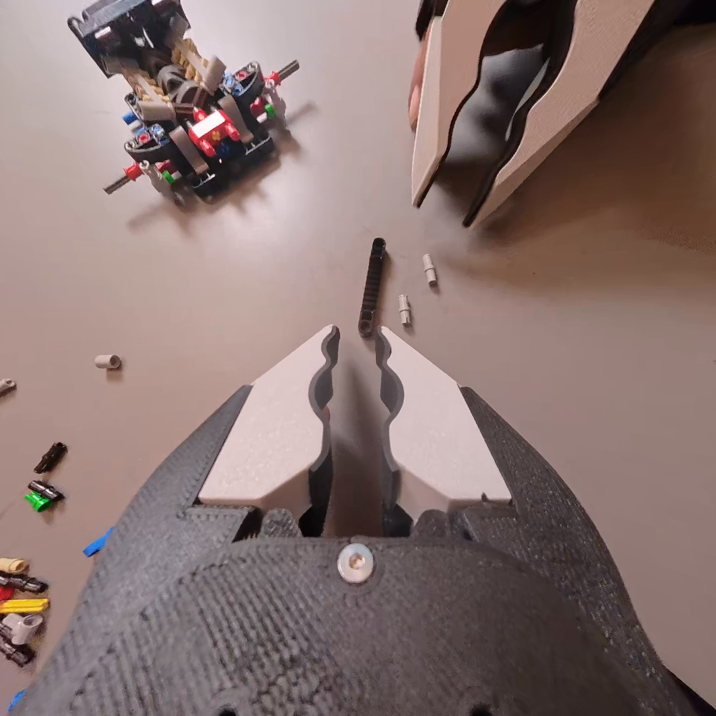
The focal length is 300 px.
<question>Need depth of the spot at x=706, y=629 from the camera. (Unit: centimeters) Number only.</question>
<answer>13.7</answer>
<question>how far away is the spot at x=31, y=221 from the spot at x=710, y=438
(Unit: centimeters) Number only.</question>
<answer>39.8</answer>
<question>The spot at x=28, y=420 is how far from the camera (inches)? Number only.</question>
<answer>6.4</answer>
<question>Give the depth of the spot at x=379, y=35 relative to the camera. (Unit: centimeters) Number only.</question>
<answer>20.1</answer>
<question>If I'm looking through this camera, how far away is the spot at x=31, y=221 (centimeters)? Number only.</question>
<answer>18.4</answer>
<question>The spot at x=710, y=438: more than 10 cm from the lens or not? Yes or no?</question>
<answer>Yes.</answer>
